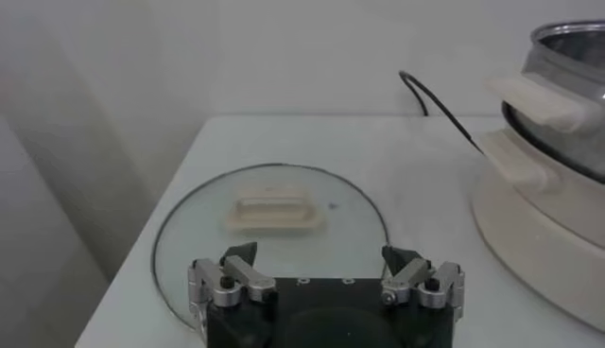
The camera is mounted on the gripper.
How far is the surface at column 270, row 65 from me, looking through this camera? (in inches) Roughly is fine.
23

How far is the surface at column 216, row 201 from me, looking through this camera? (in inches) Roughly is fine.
17

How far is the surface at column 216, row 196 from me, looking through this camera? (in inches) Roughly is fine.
17

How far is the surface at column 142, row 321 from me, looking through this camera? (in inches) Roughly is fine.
12

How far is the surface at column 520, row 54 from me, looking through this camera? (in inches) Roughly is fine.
22

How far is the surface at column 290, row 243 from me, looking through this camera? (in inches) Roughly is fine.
15

